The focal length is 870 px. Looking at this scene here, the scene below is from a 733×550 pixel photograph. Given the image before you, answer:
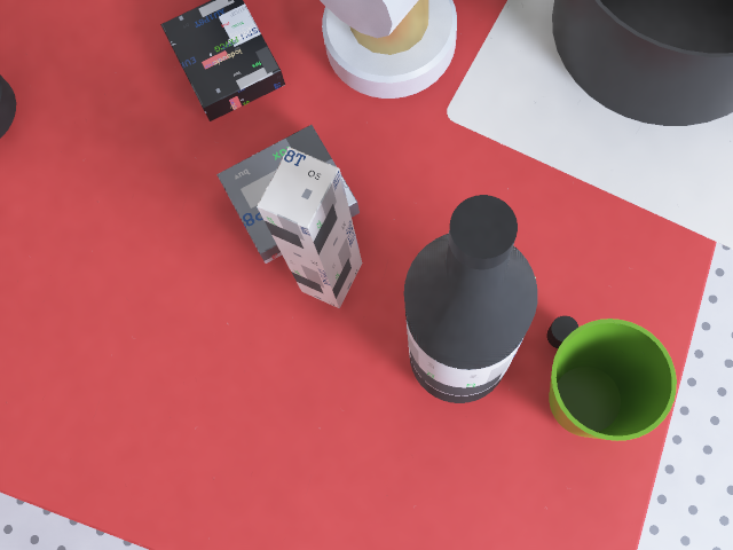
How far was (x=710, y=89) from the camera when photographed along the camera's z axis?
2.133ft

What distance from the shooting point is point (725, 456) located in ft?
4.676

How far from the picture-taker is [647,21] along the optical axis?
0.737m

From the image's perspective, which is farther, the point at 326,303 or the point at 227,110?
the point at 227,110

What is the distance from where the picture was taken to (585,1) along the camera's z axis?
63.5 centimetres

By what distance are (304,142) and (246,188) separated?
0.195 feet

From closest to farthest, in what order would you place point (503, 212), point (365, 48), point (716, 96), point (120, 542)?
point (503, 212) < point (716, 96) < point (365, 48) < point (120, 542)

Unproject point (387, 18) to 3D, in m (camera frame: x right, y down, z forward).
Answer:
(0.015, -0.180, 0.610)

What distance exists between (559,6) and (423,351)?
0.340m

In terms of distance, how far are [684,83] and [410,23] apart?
210 mm

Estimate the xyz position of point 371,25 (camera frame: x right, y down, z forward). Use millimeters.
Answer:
(4, -182, 636)

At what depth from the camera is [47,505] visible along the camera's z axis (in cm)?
66.1

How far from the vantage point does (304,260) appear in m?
0.586

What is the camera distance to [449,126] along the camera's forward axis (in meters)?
0.727

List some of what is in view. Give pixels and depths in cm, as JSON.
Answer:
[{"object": "bottle", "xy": [469, 303], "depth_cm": 44.6}, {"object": "box", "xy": [223, 55], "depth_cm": 72.9}, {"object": "cup", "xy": [612, 380], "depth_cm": 65.6}]

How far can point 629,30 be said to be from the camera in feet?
2.008

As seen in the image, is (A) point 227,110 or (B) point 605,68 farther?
(A) point 227,110

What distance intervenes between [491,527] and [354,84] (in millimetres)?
371
